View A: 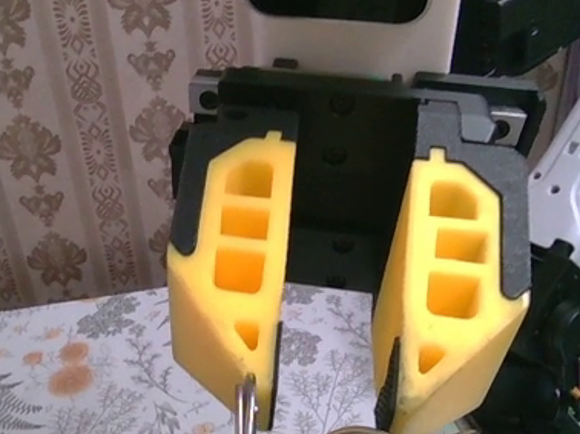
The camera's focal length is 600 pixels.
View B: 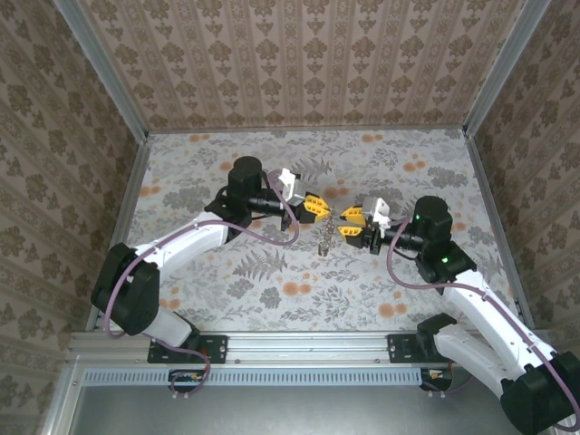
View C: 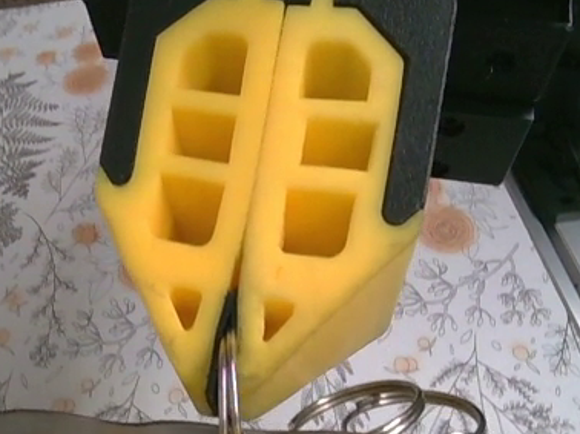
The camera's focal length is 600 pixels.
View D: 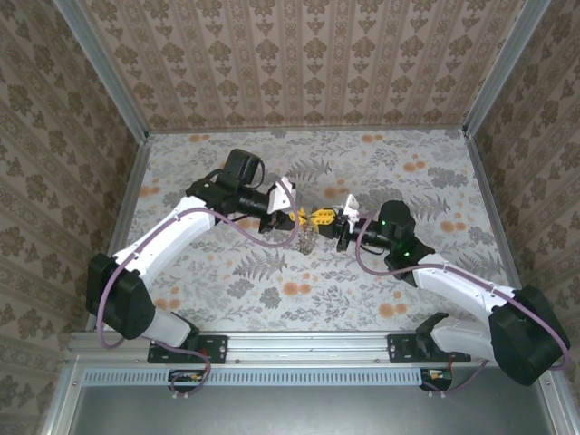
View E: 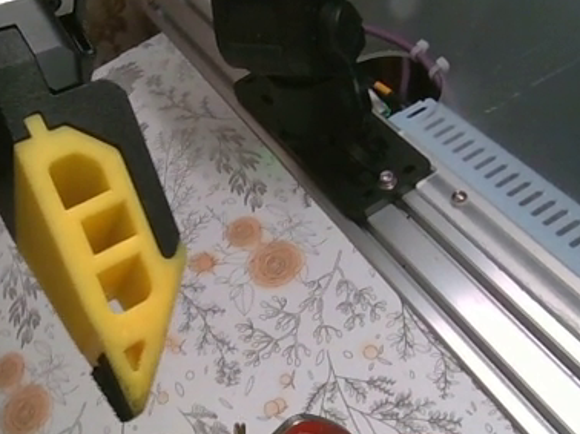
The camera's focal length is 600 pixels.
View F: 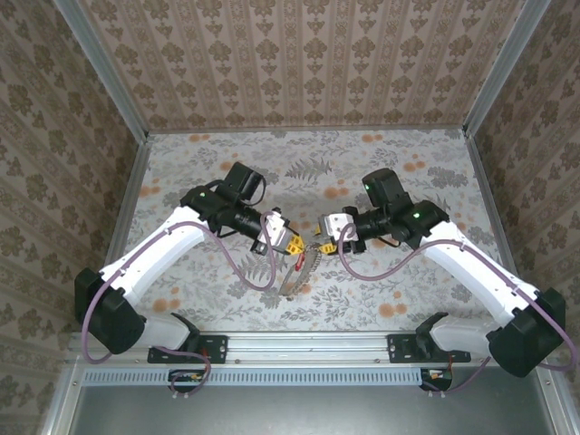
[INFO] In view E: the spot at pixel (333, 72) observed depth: 420 mm
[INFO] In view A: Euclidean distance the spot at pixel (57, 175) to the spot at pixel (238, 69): 521 mm
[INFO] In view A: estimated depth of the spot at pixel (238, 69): 164 mm
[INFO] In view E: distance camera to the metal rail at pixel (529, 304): 367 mm
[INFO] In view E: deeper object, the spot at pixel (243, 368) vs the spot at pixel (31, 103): the spot at pixel (243, 368)
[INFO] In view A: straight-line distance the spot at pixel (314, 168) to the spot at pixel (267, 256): 51 mm
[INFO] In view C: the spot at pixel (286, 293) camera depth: 86 mm
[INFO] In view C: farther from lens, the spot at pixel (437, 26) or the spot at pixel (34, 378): the spot at pixel (34, 378)
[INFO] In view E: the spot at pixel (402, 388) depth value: 349 mm
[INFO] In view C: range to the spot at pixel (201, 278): 88 mm
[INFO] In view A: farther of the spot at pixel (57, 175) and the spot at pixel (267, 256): the spot at pixel (57, 175)
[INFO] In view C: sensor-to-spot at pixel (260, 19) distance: 98 mm
